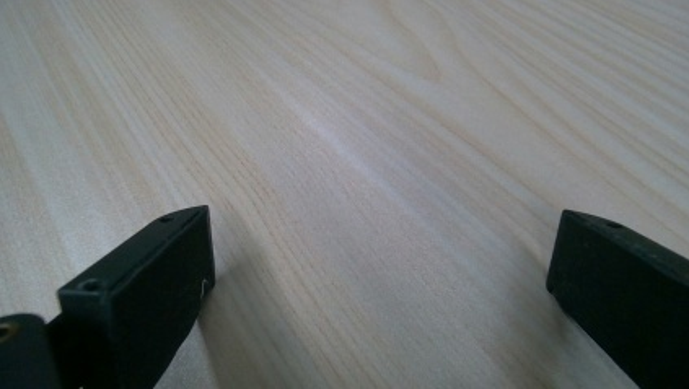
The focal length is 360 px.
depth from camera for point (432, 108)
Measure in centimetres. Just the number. 12.7
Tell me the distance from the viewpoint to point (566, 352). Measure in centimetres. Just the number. 9.0
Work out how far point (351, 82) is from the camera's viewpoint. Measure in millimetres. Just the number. 132
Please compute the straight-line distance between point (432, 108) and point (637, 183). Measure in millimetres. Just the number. 69
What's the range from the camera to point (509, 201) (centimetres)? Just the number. 11.0
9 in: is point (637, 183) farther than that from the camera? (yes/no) No.
